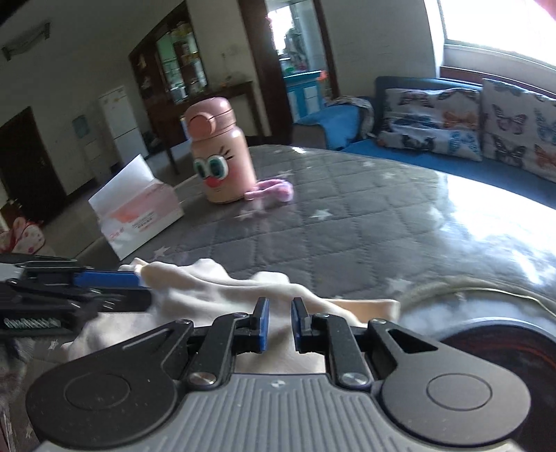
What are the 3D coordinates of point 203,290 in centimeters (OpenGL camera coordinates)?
(-6.2, -4.1, -20.5)

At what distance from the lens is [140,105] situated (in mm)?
3795

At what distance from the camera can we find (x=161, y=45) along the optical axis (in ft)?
9.919

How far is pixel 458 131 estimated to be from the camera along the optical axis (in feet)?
3.480

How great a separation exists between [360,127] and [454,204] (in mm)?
1305

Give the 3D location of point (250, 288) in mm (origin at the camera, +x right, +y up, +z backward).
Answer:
(-19, -33, -176)

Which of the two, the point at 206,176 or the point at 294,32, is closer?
the point at 206,176

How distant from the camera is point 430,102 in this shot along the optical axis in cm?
114.7

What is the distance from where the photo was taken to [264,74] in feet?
7.110

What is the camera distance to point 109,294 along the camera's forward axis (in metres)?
0.139

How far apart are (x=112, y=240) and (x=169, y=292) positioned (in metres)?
0.162

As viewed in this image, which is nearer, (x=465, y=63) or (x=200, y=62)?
(x=465, y=63)

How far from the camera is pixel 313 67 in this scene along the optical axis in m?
3.336

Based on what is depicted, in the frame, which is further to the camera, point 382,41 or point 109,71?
point 109,71

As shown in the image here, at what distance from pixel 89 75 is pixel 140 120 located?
1466 mm

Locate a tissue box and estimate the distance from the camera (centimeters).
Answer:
(139, 216), 32.6 centimeters

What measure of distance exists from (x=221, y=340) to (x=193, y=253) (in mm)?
240

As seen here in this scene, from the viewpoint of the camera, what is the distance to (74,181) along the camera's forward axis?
3.494 metres
